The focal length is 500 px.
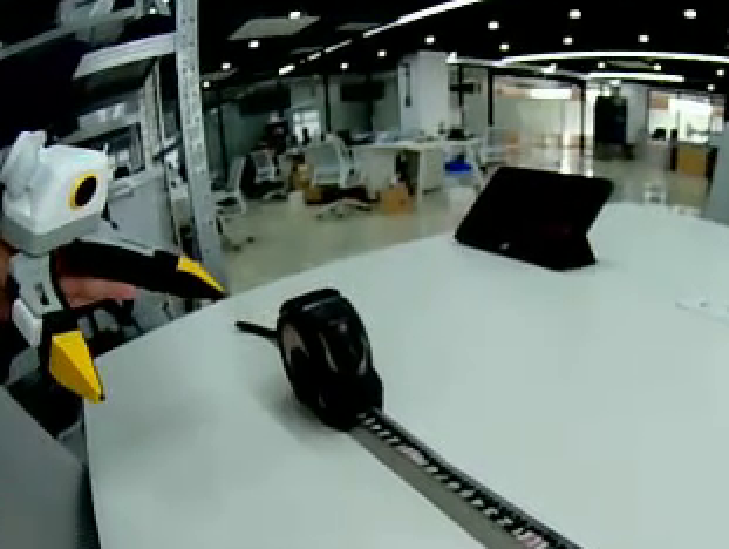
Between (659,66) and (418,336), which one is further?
(659,66)

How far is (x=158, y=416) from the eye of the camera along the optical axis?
392 millimetres

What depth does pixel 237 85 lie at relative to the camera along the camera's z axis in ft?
18.928

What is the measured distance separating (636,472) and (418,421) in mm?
146

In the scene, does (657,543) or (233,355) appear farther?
(233,355)

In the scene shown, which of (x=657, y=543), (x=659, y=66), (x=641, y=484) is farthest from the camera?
(x=659, y=66)

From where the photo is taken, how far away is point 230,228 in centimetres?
477.6

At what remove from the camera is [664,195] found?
13.634 feet

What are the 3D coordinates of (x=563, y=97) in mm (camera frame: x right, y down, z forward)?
(2206, -2279, 5469)

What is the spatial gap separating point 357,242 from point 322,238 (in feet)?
1.422

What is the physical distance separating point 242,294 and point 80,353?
16.08 inches

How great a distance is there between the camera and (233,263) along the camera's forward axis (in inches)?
140.56

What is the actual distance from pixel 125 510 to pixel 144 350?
0.970 ft

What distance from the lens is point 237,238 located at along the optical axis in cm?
440.2

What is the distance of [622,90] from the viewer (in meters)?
5.185

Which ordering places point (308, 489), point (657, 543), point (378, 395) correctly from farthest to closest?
point (378, 395), point (308, 489), point (657, 543)

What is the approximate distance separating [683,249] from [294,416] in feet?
2.046

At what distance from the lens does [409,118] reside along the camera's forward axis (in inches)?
228.87

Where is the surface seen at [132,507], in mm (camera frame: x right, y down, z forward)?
(-164, 137, 281)

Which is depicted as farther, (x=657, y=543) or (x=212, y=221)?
(x=212, y=221)

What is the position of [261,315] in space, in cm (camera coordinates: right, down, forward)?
(-12.0, 4.3, 57.2)

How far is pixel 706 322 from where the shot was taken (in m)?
0.406

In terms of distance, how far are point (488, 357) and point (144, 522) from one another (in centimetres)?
28.7
